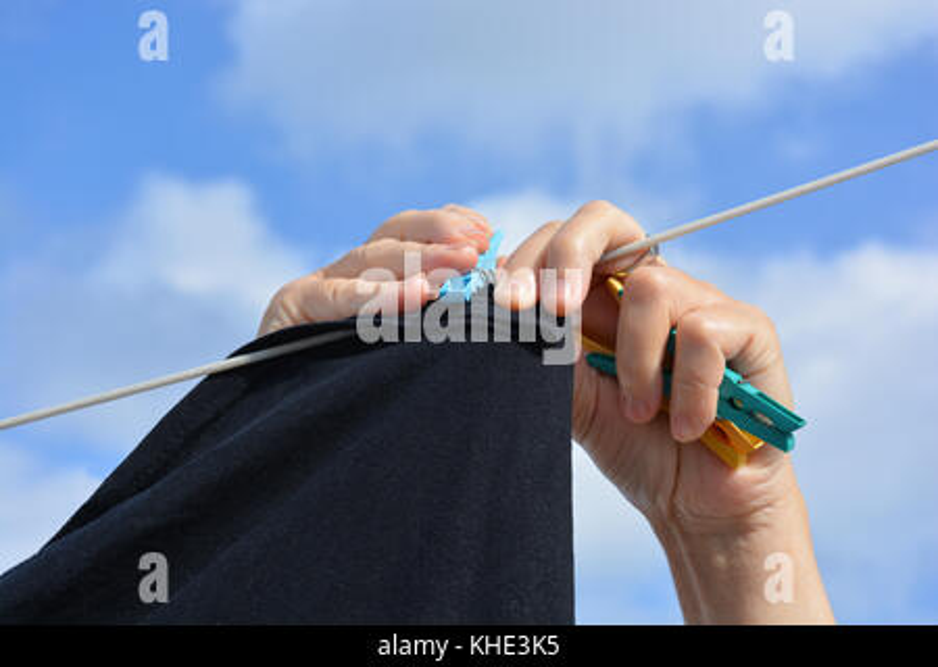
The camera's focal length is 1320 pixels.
The length of the blue clothespin at 734,403 is about 7.3 cm.
Measured across, the blue clothespin at 734,403 comes to 1.4 cm.
The physical length of the yellow clothespin at 720,428 comes to roughly 8.2 cm.
